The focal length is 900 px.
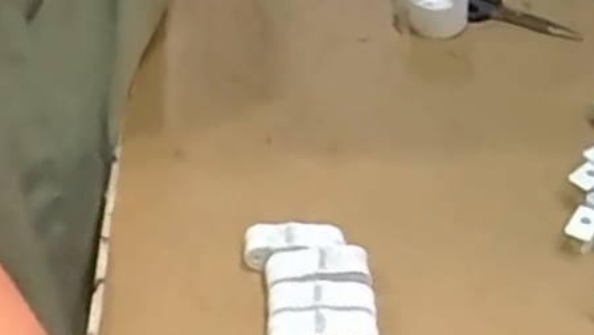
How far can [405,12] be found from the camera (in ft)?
3.19

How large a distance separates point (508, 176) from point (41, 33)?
422 millimetres

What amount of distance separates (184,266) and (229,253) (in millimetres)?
37

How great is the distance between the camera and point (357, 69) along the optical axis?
0.96m

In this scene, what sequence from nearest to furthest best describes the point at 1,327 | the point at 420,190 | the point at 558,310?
the point at 1,327
the point at 558,310
the point at 420,190

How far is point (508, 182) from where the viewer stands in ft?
2.58

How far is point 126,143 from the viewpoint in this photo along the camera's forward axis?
837 millimetres

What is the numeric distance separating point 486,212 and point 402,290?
11.3 centimetres

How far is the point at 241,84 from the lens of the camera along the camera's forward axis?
901 mm

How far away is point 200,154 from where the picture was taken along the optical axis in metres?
0.81

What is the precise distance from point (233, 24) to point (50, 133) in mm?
290

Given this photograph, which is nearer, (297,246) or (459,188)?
(297,246)

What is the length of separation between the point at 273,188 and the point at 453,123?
0.657 ft

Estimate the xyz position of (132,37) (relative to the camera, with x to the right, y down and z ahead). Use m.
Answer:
(-0.158, -0.126, 0.877)

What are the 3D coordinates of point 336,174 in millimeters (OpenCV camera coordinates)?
(36, 6, 816)

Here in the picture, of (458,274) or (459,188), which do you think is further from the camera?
(459,188)

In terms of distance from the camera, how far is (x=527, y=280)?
702 millimetres

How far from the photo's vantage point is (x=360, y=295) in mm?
654

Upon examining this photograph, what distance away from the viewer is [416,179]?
0.81 m

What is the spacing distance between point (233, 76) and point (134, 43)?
10.2cm

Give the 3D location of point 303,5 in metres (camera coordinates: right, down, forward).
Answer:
(0.008, -0.188, 1.039)

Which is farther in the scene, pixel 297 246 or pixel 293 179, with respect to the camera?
pixel 293 179

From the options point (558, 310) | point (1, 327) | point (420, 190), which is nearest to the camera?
point (1, 327)
